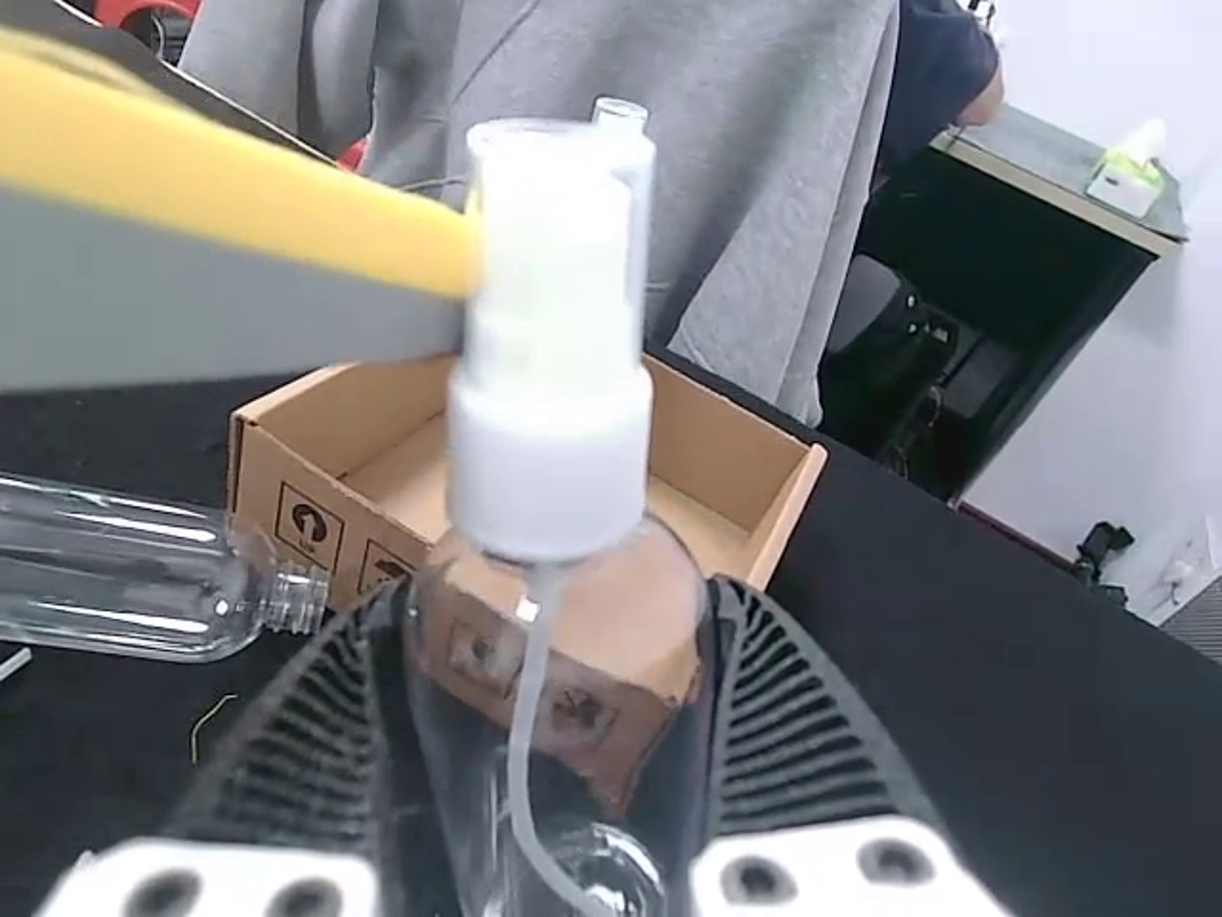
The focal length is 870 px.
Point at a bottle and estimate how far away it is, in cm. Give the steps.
Pixel: (121, 574)
Opposite edges: (148, 658), (167, 502)
Size in the image = sqrt((167 - 148)^2 + (658 - 502)^2) = 157 px
True size ≈ 4.2 cm
Distance = focal length * true size / size in the image = 870 * 4.2 / 157 = 23.3 cm
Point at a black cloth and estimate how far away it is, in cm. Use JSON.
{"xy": [1054, 725], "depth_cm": 33.6}
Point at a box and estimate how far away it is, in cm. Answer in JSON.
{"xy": [337, 457], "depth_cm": 30.3}
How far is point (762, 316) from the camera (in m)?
0.58
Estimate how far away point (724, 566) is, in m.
0.35
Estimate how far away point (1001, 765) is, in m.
0.31
